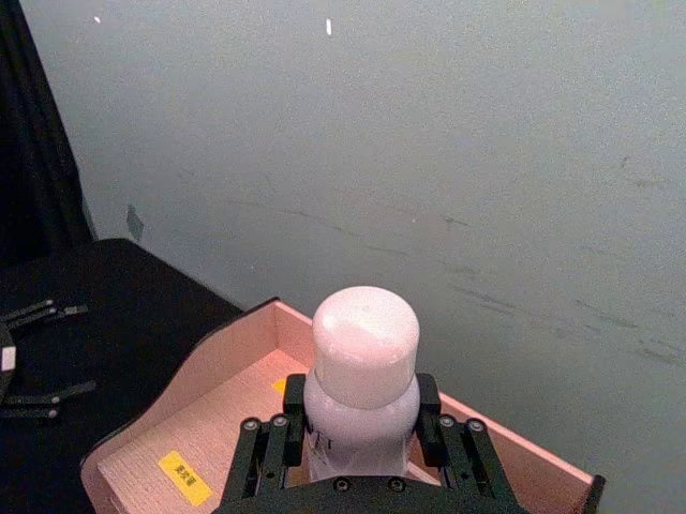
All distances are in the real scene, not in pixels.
Question: How much is the distance from the point at x=632, y=390 to the point at x=324, y=157? Use a full sentence.
Answer: As the crow flies, the point at x=632, y=390 to the point at x=324, y=157 is 12.4 in.

Question: Can you tell how far the point at x=666, y=390 is from the camera? Use a full sentence.
Answer: From the lens, the point at x=666, y=390 is about 11.2 in away.

Question: Could you estimate how far the point at x=644, y=74 is from the camera? Use a full sentence.
Answer: From the lens, the point at x=644, y=74 is about 9.1 in away.

Question: From the camera's point of view, is the point at x=595, y=175 more than 4 in away?
Answer: yes

